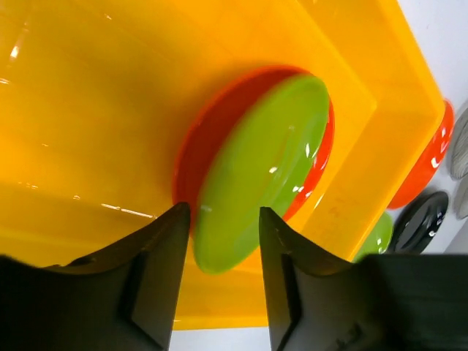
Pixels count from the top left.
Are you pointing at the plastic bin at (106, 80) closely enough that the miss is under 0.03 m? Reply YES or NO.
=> NO
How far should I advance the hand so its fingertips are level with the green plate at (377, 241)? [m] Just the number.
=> 0.111
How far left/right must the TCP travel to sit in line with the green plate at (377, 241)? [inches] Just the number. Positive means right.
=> +8.4
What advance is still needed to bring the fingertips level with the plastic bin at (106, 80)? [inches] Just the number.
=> 2.3
